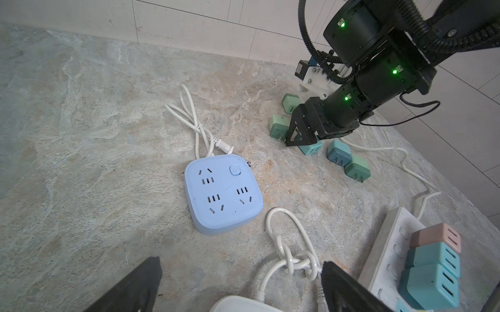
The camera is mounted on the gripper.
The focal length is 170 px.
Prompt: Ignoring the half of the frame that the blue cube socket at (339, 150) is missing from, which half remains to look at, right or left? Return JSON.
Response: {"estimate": "right"}

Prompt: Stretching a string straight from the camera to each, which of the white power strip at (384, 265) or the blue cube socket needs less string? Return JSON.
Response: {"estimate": "the white power strip"}

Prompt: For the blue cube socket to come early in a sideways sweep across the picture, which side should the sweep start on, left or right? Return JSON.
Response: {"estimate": "right"}

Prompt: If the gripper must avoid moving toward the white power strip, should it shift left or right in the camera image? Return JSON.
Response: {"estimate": "left"}

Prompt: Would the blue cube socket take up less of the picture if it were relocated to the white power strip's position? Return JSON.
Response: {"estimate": "no"}

